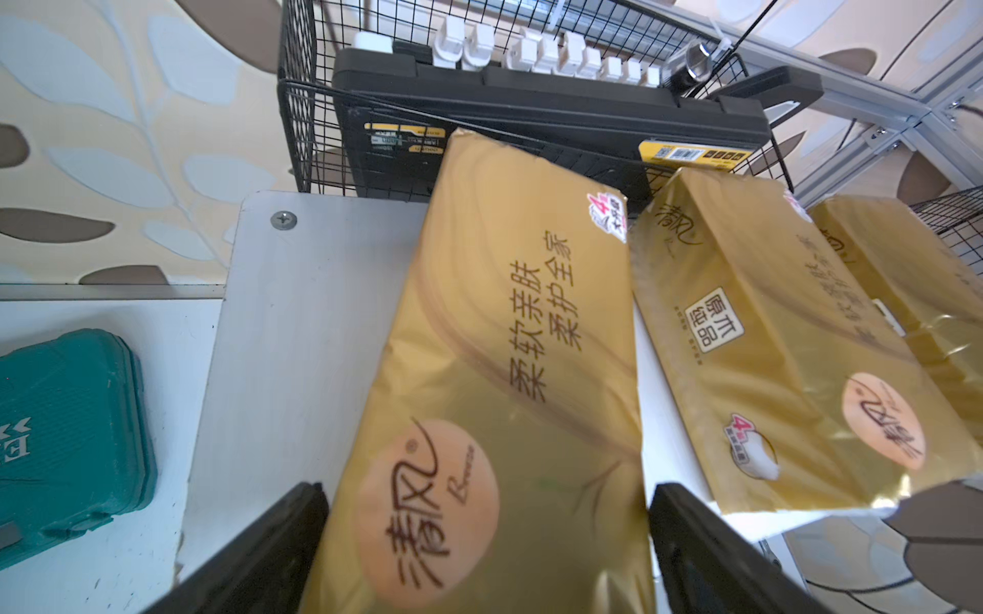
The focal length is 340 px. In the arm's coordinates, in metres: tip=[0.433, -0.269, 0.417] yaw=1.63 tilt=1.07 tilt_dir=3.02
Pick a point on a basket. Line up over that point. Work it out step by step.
Basket: pixel (297, 133)
Where the gripper would land: (490, 500)
Gap right in the picture ≈ -0.094 m
Gap up in the picture ≈ 0.152 m
Picture right, in the arm's axes = (cos(yaw), sin(yaw)) = (cos(1.63), sin(1.63)) = (-0.059, 0.998)
Picture up, in the arm's axes = (-sin(yaw), cos(yaw)) = (-0.998, -0.059)
Move = gap right * picture right + gap up * picture up = -0.094 * (-0.059, 0.998) + 0.152 * (-0.998, -0.059) = (-0.146, -0.103) m
New position = tip + move = (0.433, -0.269) + (-0.146, -0.103) = (0.287, -0.372) m
Distance to move = sqrt((-0.146)^2 + (-0.103)^2) = 0.179 m
Already lined up (within 0.02 m)? 0.179 >= 0.02, so no
